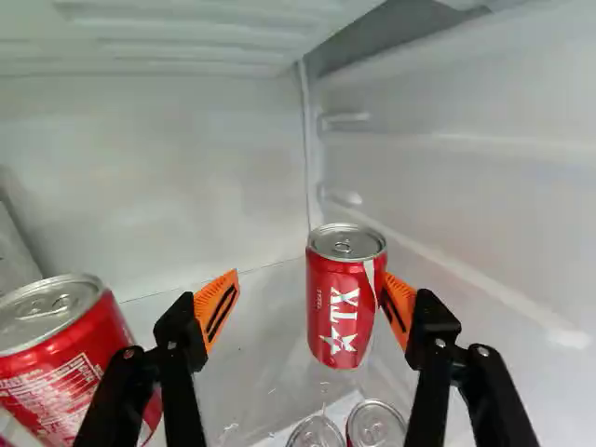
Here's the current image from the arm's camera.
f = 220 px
Operator: Between the surface at x=415, y=298 and the larger-looking red can at pixel x=79, y=358, what's the distance (cm)? A rough figure will do. Say it as you would aloud.
Robot: sixteen centimetres
Operator: Which has the larger depth value, the surface at x=372, y=188 or the larger-looking red can at pixel x=79, y=358?
Robot: the surface at x=372, y=188
Operator: Distance of the surface at x=60, y=299 from the lens (cm)? A rough figure will do. Say it as you would aloud.
Robot: ten centimetres
Operator: Report the depth difference of the surface at x=162, y=175 with respect to the surface at x=520, y=35. Report lengths in cm. A rough figure will do. Say it as you would aloud.
Robot: fourteen centimetres
